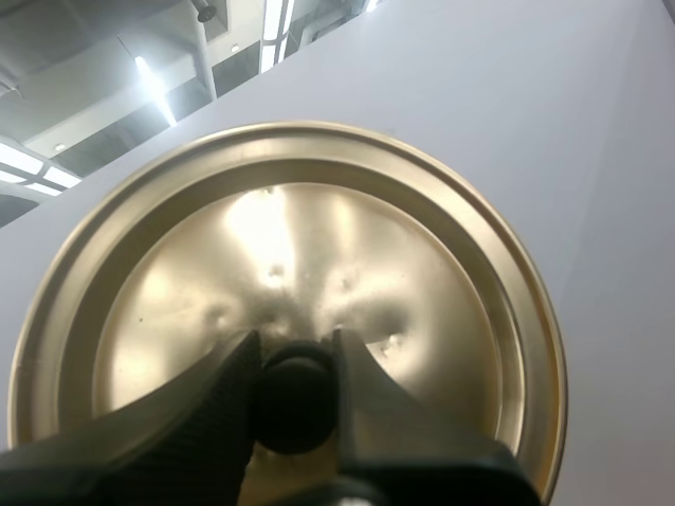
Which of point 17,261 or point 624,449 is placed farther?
point 624,449

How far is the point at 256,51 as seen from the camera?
3.13 meters

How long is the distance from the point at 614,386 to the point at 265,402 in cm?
58.1

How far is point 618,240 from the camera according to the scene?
1.744ft

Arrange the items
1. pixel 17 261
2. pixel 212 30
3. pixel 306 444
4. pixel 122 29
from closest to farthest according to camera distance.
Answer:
pixel 306 444, pixel 17 261, pixel 122 29, pixel 212 30

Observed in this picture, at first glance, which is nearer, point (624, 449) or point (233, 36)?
point (624, 449)

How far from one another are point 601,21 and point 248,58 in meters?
3.05

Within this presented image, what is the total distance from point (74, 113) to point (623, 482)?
10.381ft

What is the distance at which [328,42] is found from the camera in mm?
448

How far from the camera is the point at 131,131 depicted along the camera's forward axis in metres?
3.18

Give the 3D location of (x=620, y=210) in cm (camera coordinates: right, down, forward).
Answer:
(37.5, -5.7, 53.3)

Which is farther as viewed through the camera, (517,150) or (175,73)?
(175,73)

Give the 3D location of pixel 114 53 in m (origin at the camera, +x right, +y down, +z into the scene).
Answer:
(-1.276, -1.145, 2.355)

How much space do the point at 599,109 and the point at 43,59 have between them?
2.56 metres

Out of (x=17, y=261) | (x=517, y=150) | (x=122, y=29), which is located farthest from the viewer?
(x=122, y=29)

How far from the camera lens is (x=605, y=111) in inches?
20.85

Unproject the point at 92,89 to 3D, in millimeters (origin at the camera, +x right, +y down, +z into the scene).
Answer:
(-1501, -1003, 2522)

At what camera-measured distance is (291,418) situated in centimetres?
11.8

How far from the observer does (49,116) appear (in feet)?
8.25

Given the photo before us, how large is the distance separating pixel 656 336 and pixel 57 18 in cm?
254.5

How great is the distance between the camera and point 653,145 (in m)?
0.55

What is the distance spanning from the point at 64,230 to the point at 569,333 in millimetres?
583

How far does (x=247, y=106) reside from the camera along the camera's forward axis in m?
0.43
